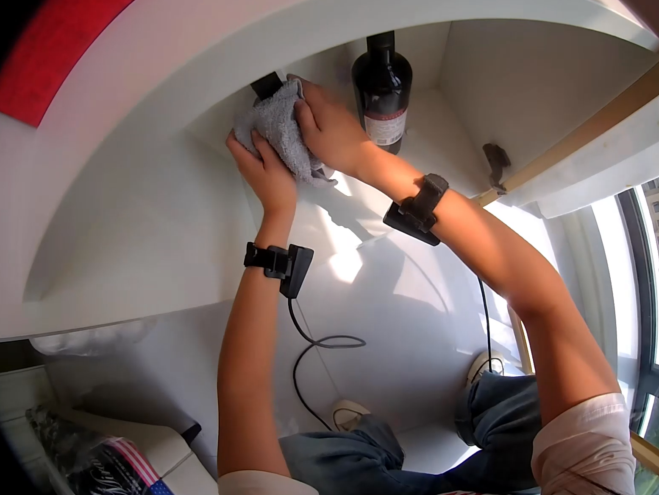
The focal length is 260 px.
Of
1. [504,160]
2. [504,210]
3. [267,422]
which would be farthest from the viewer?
[504,210]

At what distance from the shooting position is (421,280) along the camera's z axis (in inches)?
19.93

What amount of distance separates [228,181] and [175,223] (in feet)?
0.376

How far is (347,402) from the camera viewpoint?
19.22 inches

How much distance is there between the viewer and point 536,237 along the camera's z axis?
462mm

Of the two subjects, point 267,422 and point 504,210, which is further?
point 504,210

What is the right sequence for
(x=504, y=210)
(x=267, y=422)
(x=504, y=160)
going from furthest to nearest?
(x=504, y=210) → (x=504, y=160) → (x=267, y=422)

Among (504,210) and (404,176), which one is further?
(504,210)

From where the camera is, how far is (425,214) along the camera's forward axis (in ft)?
0.725

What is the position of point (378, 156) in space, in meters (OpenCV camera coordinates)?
(0.045, -0.086, 0.234)

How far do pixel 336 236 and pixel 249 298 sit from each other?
30.8cm

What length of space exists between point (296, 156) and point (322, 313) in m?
0.376

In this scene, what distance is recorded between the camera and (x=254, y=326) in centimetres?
26.3

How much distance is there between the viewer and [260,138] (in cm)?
26.7

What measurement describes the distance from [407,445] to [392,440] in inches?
6.43

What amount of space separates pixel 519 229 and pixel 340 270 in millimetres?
420

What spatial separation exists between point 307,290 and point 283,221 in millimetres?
280

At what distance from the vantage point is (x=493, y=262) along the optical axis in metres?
0.192

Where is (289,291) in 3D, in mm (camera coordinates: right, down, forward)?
(-53, 56, 335)

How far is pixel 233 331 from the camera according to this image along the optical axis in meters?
0.264

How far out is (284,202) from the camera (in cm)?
30.1

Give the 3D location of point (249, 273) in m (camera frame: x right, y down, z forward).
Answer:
(-0.091, 0.029, 0.287)
